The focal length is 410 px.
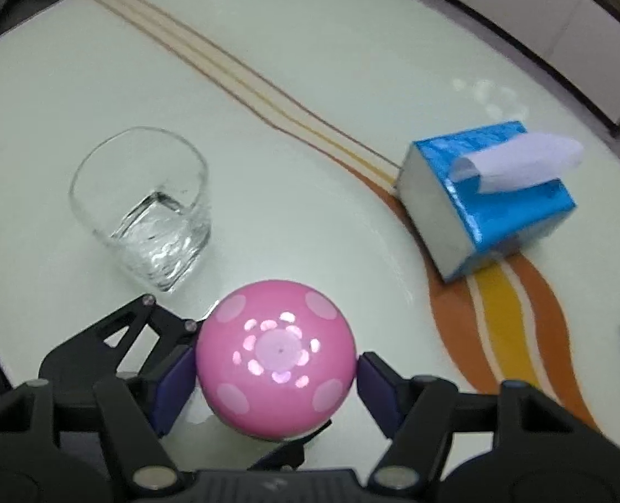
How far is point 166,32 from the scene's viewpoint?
41.7 centimetres

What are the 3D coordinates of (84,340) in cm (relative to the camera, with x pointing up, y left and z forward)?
(-4.4, 11.1, 17.7)

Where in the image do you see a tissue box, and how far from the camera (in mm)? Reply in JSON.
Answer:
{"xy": [489, 197], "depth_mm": 279}

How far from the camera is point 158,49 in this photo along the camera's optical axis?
0.402 meters

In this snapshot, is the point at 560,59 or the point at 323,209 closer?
the point at 323,209

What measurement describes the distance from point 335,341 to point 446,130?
335mm

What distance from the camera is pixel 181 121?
35.9 centimetres

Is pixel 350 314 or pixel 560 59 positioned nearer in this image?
pixel 350 314

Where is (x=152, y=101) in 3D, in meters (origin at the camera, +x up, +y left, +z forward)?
(0.150, 0.154, 0.367)

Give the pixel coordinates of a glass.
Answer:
(143,208)

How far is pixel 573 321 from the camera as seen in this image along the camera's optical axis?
327mm

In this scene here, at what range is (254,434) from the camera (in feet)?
0.420

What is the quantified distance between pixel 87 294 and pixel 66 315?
0.92 inches

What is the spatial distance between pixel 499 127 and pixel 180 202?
0.272 metres

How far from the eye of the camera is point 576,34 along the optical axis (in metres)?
1.121

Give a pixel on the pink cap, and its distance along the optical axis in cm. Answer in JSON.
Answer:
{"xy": [276, 357], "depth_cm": 12.5}

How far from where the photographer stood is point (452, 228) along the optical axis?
0.284 metres

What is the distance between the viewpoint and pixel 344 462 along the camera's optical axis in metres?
0.257

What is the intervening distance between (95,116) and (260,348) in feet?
1.120

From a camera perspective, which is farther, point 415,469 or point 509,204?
point 509,204
